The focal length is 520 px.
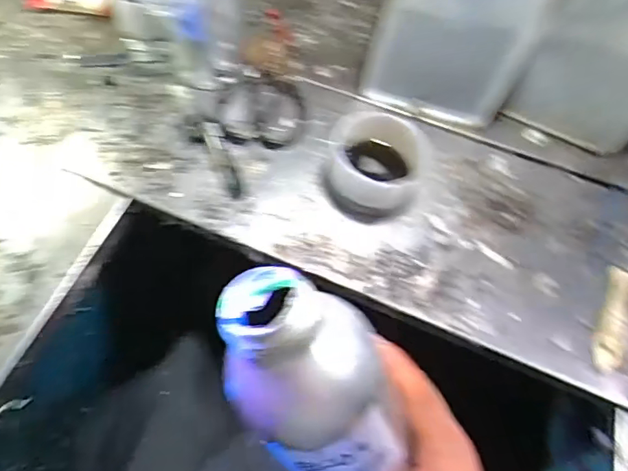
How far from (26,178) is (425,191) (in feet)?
1.401

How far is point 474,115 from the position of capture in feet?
2.031

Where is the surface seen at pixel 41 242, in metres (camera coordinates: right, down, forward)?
(-0.274, 0.008, 0.496)

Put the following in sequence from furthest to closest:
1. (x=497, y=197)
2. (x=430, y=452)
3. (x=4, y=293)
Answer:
(x=497, y=197) > (x=4, y=293) > (x=430, y=452)

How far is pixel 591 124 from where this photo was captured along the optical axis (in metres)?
0.608

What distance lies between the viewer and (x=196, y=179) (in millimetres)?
540

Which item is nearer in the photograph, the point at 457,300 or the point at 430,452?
the point at 430,452

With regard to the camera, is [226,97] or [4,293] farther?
[226,97]

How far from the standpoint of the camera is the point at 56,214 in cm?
51.4

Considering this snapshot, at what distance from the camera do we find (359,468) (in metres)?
0.307

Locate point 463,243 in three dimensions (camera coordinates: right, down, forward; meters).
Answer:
(0.150, 0.006, 0.552)

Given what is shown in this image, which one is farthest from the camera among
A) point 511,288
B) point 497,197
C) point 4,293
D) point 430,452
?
point 497,197

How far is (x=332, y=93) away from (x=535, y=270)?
291 mm

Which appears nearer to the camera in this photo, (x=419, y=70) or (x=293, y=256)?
(x=293, y=256)

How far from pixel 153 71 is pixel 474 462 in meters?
0.516

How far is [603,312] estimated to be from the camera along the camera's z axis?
1.774 ft

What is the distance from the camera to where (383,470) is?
0.321 metres

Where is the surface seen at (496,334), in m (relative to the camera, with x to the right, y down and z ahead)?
(0.167, 0.089, 0.516)

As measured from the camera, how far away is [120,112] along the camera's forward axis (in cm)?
57.1

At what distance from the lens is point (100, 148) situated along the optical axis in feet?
1.796

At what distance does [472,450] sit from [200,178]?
0.345 meters

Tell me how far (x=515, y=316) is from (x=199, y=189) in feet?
1.102

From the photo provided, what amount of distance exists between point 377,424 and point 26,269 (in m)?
0.360
